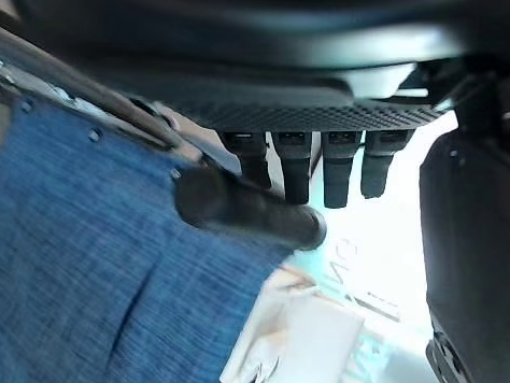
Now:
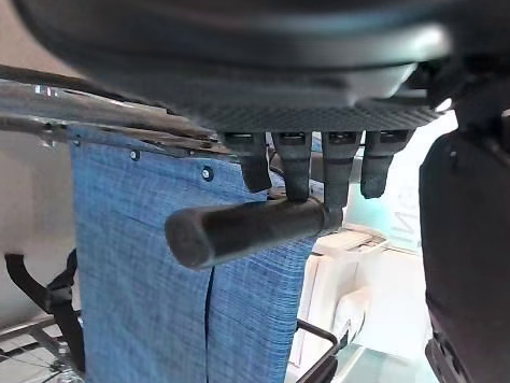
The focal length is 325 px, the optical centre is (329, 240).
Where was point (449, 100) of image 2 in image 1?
on the gripper
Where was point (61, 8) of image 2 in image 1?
on the gripper
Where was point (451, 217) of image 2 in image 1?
on the gripper
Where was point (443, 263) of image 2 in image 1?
on the gripper
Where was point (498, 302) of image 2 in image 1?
on the gripper
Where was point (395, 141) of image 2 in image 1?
on the gripper
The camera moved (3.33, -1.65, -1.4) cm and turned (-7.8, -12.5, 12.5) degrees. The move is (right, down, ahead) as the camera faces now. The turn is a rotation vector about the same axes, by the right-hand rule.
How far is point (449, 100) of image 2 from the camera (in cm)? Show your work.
In image 1: it moves with the camera, so can't triangulate
Depth ~ 6.0 cm
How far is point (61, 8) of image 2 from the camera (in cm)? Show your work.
In image 1: it moves with the camera, so can't triangulate
Depth ~ 4.1 cm
